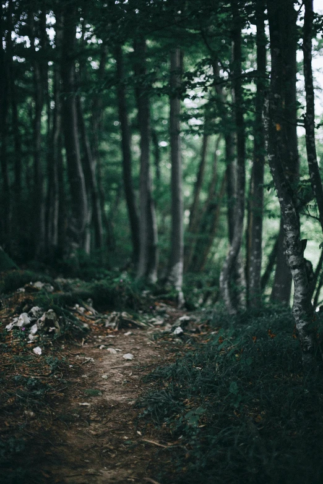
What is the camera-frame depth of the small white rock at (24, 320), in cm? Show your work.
Opposite edges: (23, 312), (23, 327)
Real size across the view ≈ 21.1 cm
Size in the image = 327 - 312 = 15 px
Focal length ≈ 340 px
Distance from the camera = focal length × real size / size in the image = 340 × 21.1 / 15 = 478.3 cm
